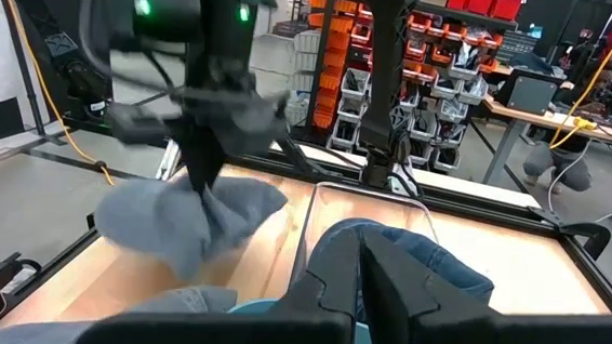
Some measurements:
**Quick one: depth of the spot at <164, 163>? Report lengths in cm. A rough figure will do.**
~63 cm.

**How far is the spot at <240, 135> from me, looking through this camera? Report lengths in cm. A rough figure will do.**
~32 cm.

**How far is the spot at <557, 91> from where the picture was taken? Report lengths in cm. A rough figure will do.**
~208 cm.

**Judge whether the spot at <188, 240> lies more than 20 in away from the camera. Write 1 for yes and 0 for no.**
0

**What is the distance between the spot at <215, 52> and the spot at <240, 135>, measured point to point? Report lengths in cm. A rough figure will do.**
~7 cm.

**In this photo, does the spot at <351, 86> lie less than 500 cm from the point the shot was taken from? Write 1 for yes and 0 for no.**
1

